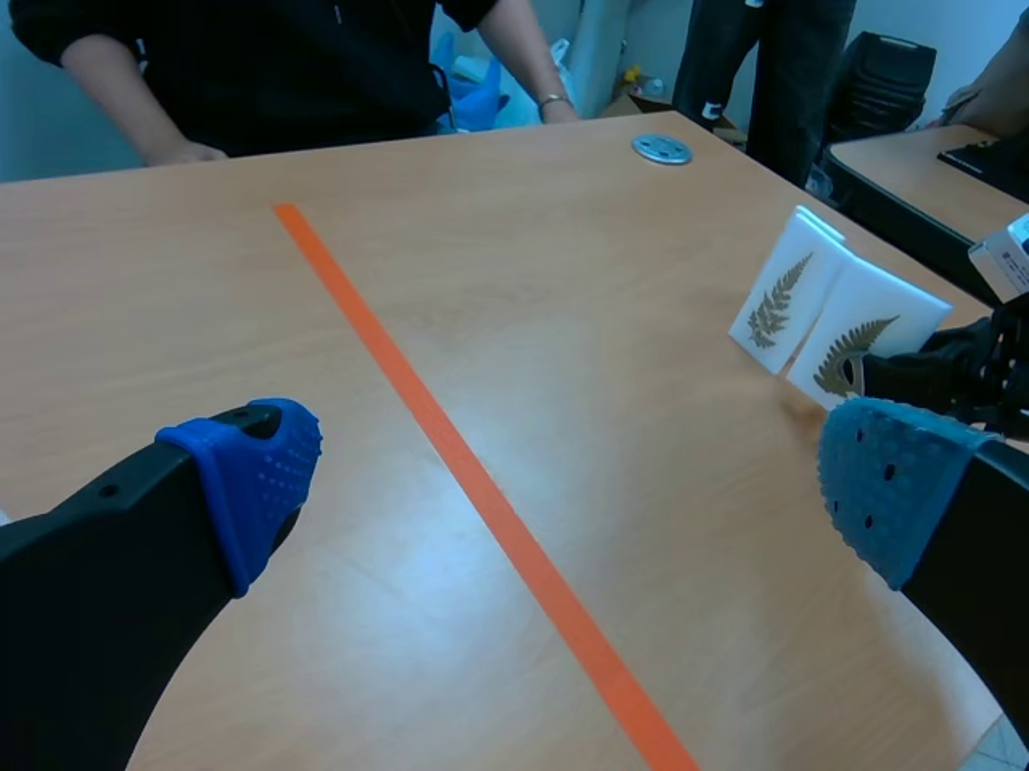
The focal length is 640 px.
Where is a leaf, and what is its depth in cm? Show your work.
Location: (766, 322)
Endpoints: (754, 342), (807, 254)
Apparent size = √((807 − 754)² + (342 − 254)²) = 103 px
Physical size ≈ 7.9 cm
Depth = focal length × physical size ÷ apparent size = 640 × 7.9 ÷ 103 = 49.1 cm
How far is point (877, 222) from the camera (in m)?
0.843
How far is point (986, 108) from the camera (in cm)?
109.6
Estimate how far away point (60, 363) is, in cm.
38.0
